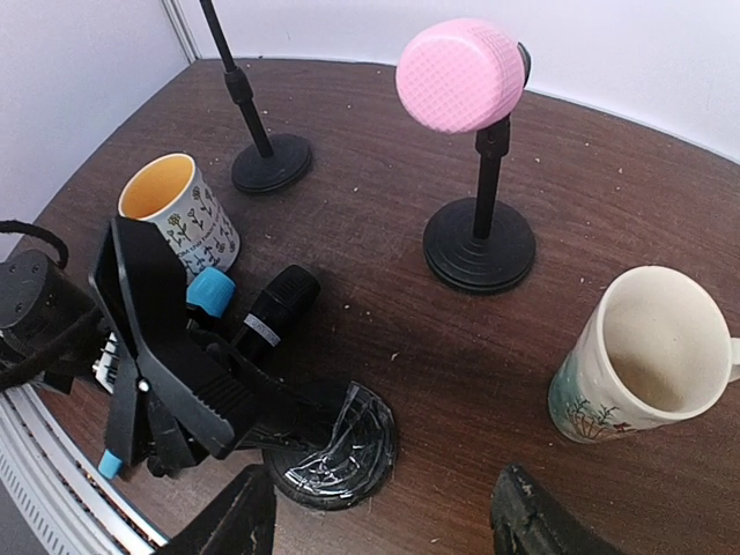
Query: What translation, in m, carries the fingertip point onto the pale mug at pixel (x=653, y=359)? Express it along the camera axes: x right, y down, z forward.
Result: (0.198, 0.006, 0.137)
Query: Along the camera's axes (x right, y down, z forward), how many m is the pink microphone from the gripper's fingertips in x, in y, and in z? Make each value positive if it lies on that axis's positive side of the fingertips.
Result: (0.025, -0.117, 0.018)
